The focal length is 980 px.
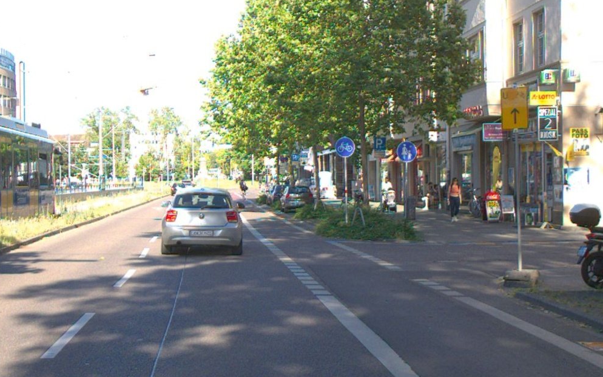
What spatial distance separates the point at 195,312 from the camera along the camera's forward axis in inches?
456

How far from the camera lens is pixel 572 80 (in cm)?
3031

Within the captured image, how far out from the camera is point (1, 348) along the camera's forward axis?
8744 millimetres

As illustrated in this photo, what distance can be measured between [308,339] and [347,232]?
20577 millimetres

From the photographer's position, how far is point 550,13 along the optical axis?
31.9m

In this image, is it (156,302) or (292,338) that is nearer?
(292,338)

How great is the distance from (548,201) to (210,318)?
78.6 ft

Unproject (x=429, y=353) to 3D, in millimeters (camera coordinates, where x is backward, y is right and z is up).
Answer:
(-8921, 1144, -1410)

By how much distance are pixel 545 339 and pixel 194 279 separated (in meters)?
7.17

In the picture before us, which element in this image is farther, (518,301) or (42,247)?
(42,247)

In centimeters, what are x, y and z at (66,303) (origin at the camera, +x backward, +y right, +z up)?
(-1232, -299, -139)

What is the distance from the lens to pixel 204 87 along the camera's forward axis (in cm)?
6164

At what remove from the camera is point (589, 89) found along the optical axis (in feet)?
98.9

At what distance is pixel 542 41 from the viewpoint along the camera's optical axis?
3351 centimetres

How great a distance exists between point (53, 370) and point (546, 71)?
87.8ft

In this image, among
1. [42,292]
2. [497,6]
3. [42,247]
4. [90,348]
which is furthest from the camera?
[497,6]

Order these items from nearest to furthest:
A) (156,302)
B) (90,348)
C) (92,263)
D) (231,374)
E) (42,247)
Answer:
(231,374) < (90,348) < (156,302) < (92,263) < (42,247)

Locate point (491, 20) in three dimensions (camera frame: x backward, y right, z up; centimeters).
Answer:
(-3672, 699, 591)

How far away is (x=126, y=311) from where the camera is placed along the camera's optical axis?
11600mm

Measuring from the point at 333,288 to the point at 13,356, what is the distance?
6919 millimetres

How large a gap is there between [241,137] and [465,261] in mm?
37816

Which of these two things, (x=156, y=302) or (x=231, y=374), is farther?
(x=156, y=302)

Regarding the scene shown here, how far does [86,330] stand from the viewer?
9.89 m
